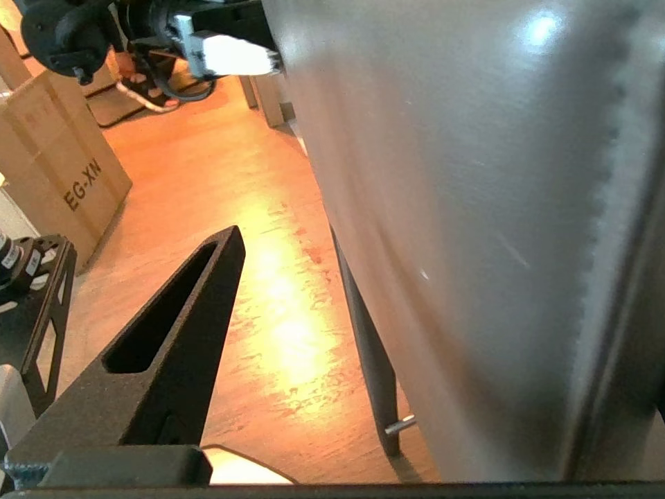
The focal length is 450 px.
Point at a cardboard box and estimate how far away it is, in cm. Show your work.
Location: (47, 152)
Edges: (8, 97), (113, 226)
Span in pixels = √((113 - 8)² + (226 - 97)²) = 166 px
Physical span ≈ 46.0 cm
Depth = focal length · physical span / span in pixels = 450 · 46.0 / 166 = 124.7 cm
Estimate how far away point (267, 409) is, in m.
0.889
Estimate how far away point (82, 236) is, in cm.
129.4
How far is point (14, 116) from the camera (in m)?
1.103
